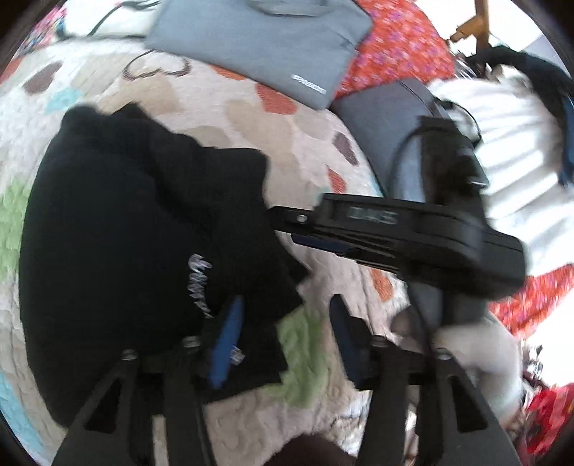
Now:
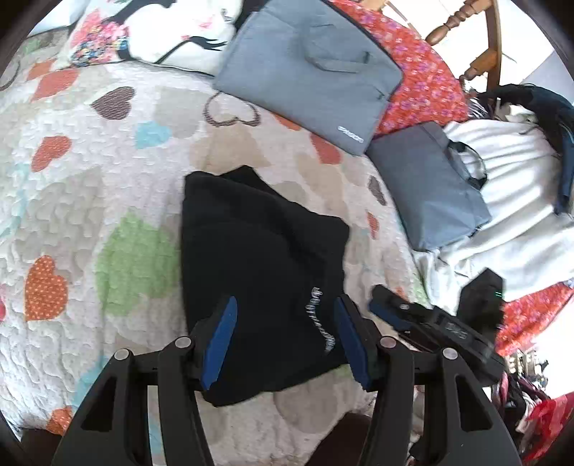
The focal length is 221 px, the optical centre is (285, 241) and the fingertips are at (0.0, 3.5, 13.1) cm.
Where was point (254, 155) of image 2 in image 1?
[165, 101]
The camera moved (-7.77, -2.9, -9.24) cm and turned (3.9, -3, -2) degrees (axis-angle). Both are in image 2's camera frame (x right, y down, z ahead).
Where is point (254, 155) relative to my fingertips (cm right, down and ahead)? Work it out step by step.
Same point in image 1: (165, 101)
Lens distortion: too large to triangulate
Estimated depth ~ 30.3 cm
Right of the camera ~ -4.6 cm
Down from the camera ~ -12.5 cm
From the fingertips = (right, down, depth) - fingertips = (-4.6, -12.5, 30.3) - (0.0, 3.5, 13.1) = (-4.6, -16.0, 17.2) cm
Between the fingers? no
